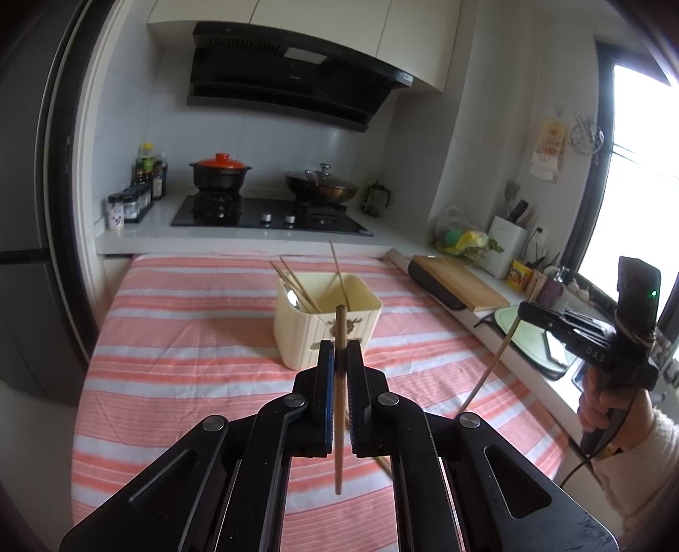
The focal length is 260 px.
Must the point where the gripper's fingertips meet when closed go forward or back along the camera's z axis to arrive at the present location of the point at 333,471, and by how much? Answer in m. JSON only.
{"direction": "forward", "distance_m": 0.150}

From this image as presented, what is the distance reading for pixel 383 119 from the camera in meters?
1.256

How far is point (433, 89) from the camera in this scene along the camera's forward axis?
918mm

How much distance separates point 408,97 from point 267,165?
2.747 feet

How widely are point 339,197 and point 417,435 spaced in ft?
3.334

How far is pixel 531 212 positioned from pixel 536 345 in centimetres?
69.6

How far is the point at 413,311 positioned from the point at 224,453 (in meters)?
0.677

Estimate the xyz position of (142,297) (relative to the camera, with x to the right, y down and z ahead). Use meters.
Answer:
(-0.429, 0.037, 0.462)

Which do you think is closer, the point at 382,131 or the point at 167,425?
the point at 167,425

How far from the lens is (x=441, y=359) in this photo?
533 mm

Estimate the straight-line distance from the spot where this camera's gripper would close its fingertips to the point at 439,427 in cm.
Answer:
6.9

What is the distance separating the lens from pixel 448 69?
837mm

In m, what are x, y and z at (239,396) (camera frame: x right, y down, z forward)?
(-0.148, 0.174, 0.349)

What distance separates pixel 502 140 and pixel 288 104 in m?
0.962

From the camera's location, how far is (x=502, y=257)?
947mm

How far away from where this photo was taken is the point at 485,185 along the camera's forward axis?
0.978 metres

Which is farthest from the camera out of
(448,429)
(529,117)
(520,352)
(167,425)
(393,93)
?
(393,93)

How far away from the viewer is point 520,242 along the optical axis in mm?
913

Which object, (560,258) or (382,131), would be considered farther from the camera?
(382,131)

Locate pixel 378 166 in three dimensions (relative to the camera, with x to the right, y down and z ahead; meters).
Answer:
(0.237, -0.656, 1.392)

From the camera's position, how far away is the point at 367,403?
0.082 meters

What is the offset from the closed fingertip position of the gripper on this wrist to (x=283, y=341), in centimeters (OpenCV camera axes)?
(-9.2, 6.7, 30.2)

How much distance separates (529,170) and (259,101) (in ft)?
4.066

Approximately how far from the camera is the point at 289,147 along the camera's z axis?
116.2 centimetres

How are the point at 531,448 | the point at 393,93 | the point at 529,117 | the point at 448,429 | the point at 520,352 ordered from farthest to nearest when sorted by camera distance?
the point at 393,93, the point at 529,117, the point at 520,352, the point at 531,448, the point at 448,429

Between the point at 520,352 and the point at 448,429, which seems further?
the point at 520,352

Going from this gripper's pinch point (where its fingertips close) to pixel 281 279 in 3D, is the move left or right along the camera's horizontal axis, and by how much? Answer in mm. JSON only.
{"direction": "left", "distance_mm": 95}
